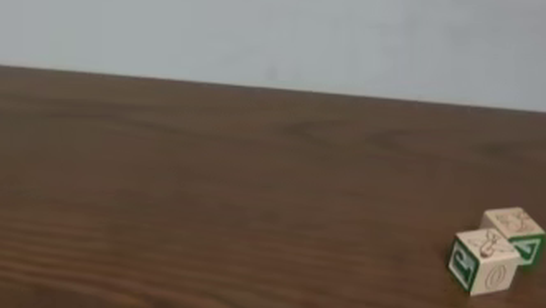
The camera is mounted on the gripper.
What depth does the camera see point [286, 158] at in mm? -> roughly 480mm
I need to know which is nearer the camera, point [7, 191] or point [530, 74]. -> point [7, 191]
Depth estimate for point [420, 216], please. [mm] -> roughly 415mm
